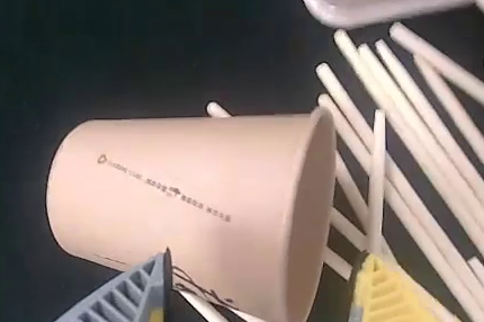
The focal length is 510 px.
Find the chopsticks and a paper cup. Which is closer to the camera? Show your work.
Chopsticks: pixel (464, 188), depth ≈ 20.0 cm
Paper cup: pixel (188, 212), depth ≈ 14.5 cm
Depths: 14.5 < 20.0
Closer to the camera: paper cup
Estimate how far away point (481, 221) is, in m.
0.198
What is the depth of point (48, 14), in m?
0.233
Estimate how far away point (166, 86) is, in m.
0.223
